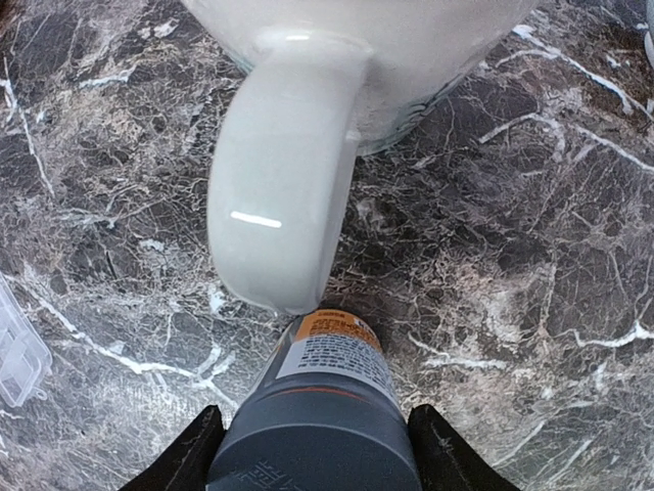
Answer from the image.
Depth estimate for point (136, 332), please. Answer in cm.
17.9 centimeters
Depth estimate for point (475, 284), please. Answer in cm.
16.5 centimeters
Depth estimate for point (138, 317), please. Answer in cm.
17.8 centimeters
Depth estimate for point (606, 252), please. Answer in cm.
15.8 centimeters
